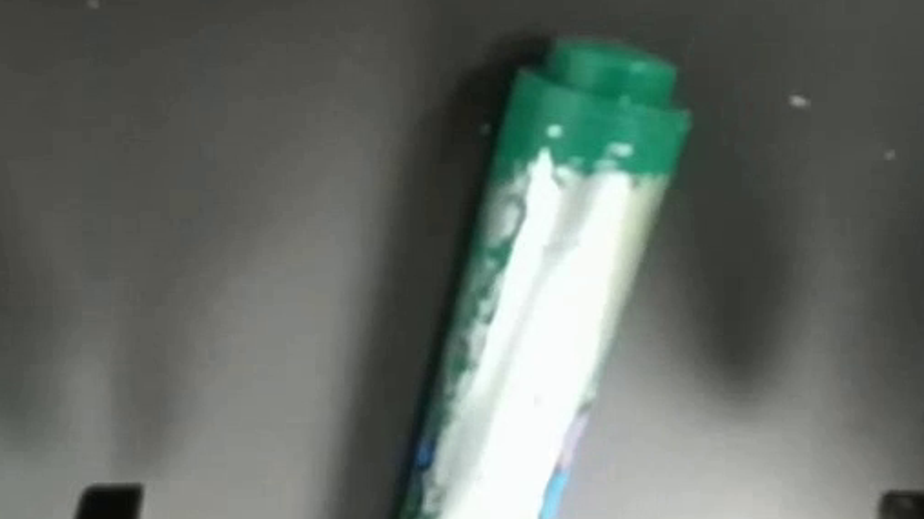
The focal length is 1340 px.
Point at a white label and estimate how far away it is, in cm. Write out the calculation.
Pixel: (513, 417)
Edges: (443, 425), (557, 464)
Apparent size = √((557 - 443)² + (464 - 425)²) = 120 px
Real size ≈ 1.4 cm
Depth = focal length × real size / apparent size = 1340 × 1.4 / 120 = 15.6 cm
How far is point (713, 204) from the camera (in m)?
0.162
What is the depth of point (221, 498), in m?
0.175
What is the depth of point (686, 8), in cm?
15.3
